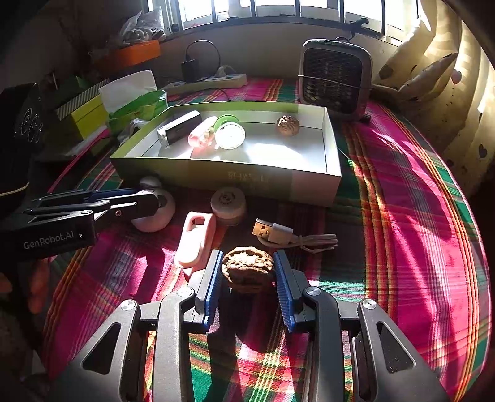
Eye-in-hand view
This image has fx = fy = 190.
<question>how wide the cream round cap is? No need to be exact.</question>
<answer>0.03m</answer>
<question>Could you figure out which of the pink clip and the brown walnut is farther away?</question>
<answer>The pink clip</answer>
